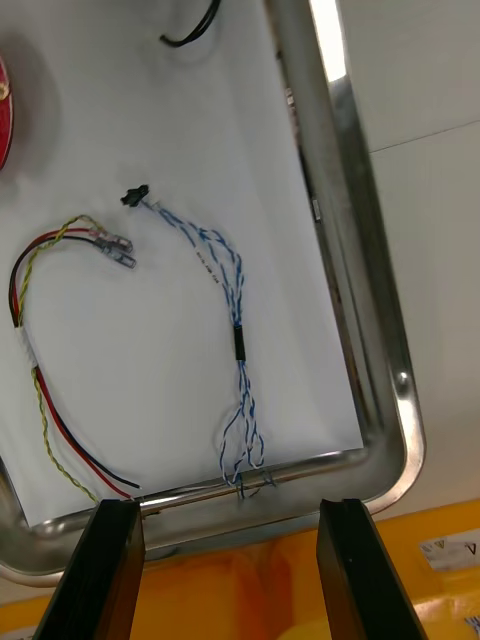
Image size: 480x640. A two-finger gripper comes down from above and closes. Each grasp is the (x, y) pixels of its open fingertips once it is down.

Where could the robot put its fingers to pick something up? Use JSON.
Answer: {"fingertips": [[100, 276], [128, 212]]}

